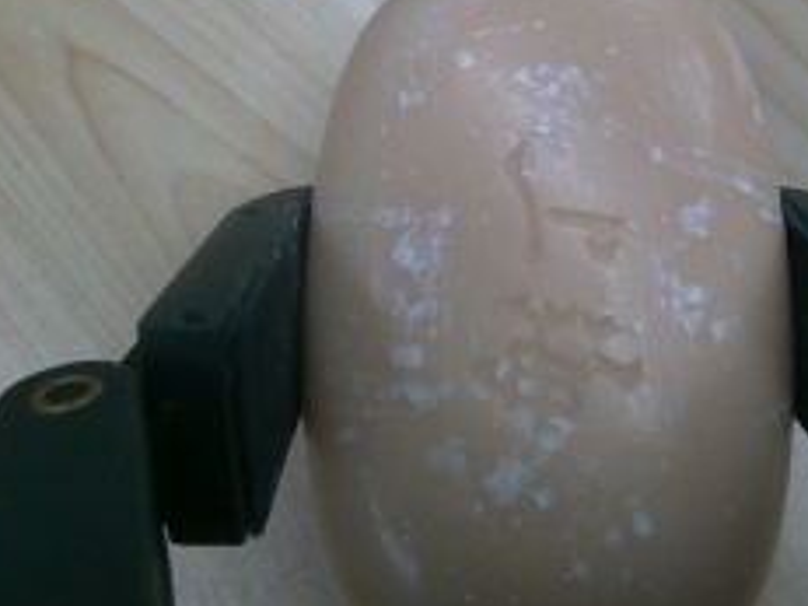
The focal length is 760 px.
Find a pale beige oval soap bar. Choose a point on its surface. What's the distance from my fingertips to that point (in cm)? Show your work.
Where the fingertips would meet: at (538, 247), depth ≈ 11.2 cm
Pale beige oval soap bar: at (547, 383), depth ≈ 6.8 cm
Ahead = object depth - fingertip depth = 6.8 - 11.2 = -4.4 cm
Right of the fingertips ≈ -0.3 cm
Down from the fingertips ≈ 1.0 cm
Distance = √(ahead² + right² + down²) = √((-4.4)² + (-0.3)² + 1.0²) = 4.5 cm
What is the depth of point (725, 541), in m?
0.07
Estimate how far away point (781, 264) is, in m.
0.08
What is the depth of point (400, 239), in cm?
7.2
